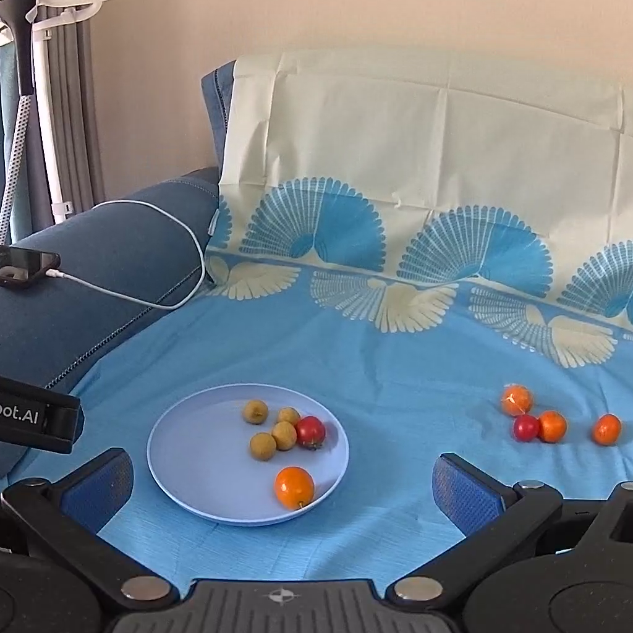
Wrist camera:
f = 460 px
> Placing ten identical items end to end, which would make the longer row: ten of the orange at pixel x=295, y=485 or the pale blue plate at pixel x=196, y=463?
the pale blue plate
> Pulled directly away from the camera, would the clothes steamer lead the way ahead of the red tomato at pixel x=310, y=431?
yes
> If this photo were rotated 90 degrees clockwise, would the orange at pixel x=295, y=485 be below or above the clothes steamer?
below
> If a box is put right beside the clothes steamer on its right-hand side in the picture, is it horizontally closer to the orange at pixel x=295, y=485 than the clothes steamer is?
yes
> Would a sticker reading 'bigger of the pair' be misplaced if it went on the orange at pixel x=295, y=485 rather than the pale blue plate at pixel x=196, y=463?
yes
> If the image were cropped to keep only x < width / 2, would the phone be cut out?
no
